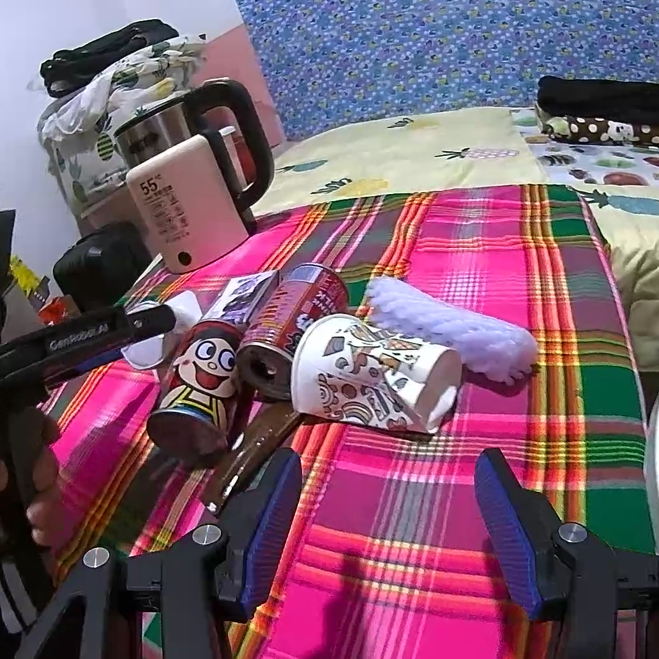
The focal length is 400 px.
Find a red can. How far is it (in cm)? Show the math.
Location: (313, 292)
Endpoints: (253, 387), (329, 268)
Apparent size = sqrt((329 - 253)^2 + (387 - 268)^2) = 141 px
True size ≈ 9.4 cm
Distance from the camera = focal length * true size / apparent size = 400 * 9.4 / 141 = 26.7 cm
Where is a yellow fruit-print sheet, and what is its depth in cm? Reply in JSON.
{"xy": [458, 148], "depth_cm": 87.7}
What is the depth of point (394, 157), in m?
0.895
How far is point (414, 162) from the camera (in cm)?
82.9
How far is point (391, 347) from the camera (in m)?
0.198
